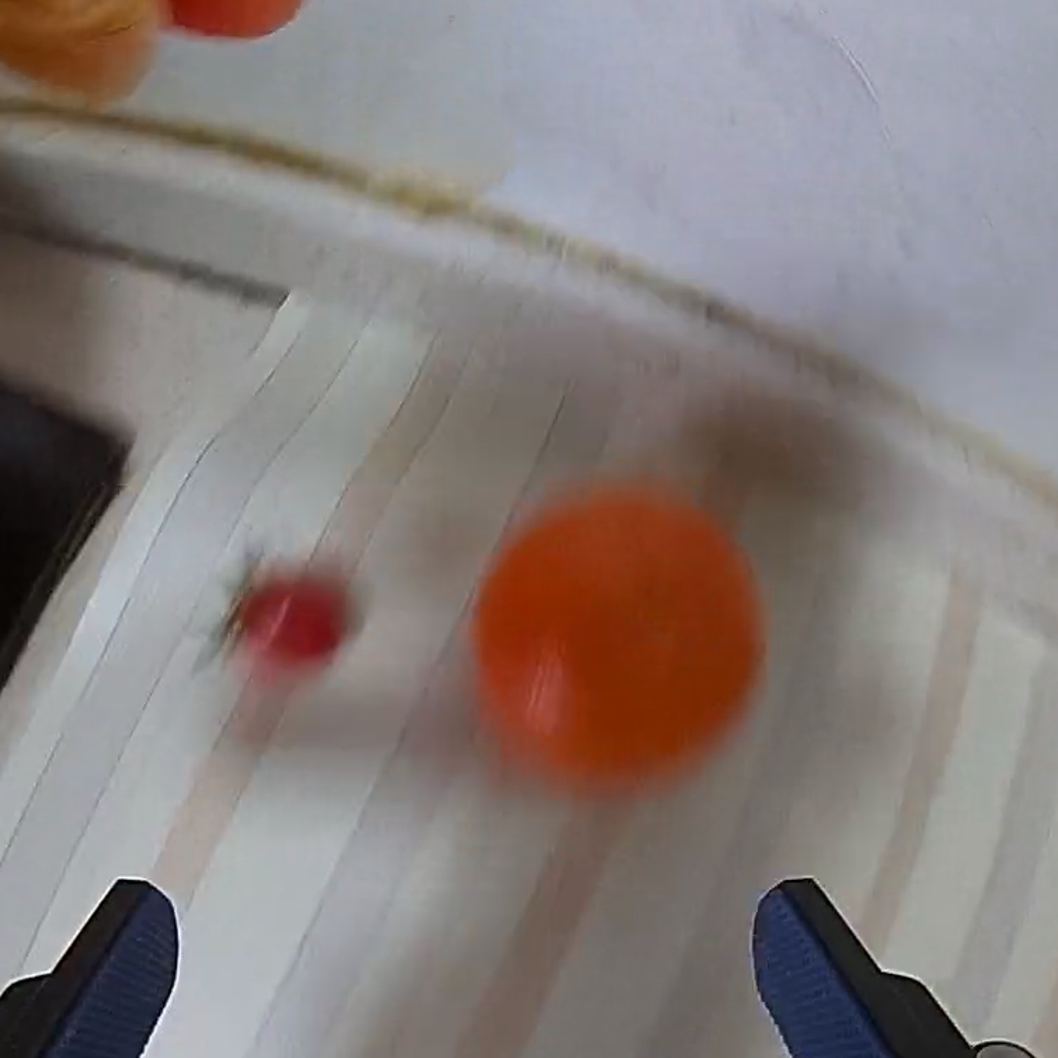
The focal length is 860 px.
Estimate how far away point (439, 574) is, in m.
0.228
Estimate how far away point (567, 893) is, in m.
0.208
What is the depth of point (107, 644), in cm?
21.6
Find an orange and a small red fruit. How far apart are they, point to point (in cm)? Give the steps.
Orange: at (653, 570), depth: about 18.0 cm
Small red fruit: at (286, 620), depth: about 21.7 cm
Difference in the image plane: about 8.6 cm
Depth difference = 21.7 - 18.0 = 3.7 cm
Distance = sqrt(difference in the image plane^2 + depth difference^2) = sqrt(8.6^2 + 3.7^2) = 9.4 cm
